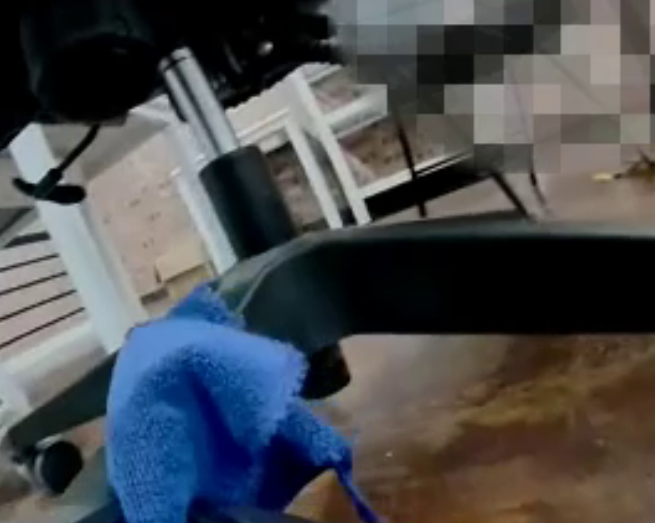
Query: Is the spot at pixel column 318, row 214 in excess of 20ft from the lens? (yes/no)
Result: No
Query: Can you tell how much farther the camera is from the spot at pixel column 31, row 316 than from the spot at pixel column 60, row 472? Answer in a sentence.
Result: Compared with the spot at pixel column 60, row 472, the spot at pixel column 31, row 316 is farther from the lens by 6.3ft.
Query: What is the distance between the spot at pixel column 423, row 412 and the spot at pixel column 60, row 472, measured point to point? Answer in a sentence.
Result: From the spot at pixel column 423, row 412 to the spot at pixel column 60, row 472 it is 1.2ft.
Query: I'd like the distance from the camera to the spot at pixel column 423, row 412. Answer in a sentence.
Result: In this image, the depth of the spot at pixel column 423, row 412 is roughly 1.0ft.
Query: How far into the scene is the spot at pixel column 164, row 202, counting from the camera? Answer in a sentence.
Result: In this image, the depth of the spot at pixel column 164, row 202 is roughly 9.4ft.
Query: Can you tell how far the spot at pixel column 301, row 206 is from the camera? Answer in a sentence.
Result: The image puts the spot at pixel column 301, row 206 at a depth of 9.2ft.
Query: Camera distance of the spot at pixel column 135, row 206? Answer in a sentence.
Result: Seen from the camera, the spot at pixel column 135, row 206 lies at a depth of 9.5ft.
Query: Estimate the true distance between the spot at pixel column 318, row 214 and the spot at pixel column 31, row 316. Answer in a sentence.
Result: The distance from the spot at pixel column 318, row 214 to the spot at pixel column 31, row 316 is 7.6ft.
